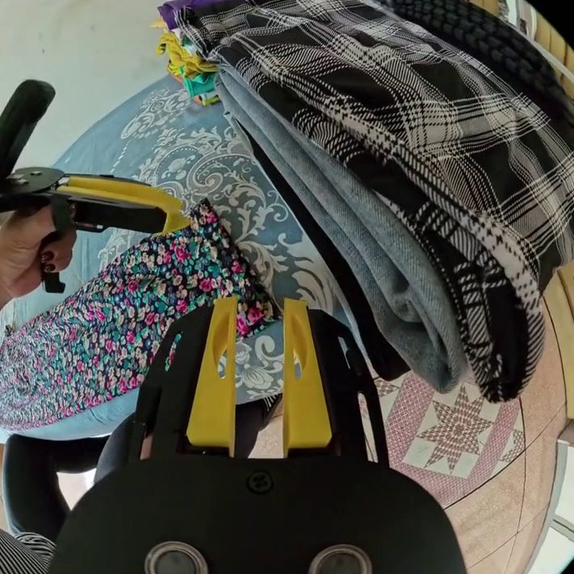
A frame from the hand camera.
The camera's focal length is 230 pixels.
the surface at (245, 298) depth (from camera): 278 millimetres
the surface at (78, 266) depth (from camera): 390 millimetres
the surface at (126, 319) vs the surface at (183, 143) nearer: the surface at (126, 319)
the surface at (300, 275) vs the surface at (423, 216) farther: the surface at (300, 275)
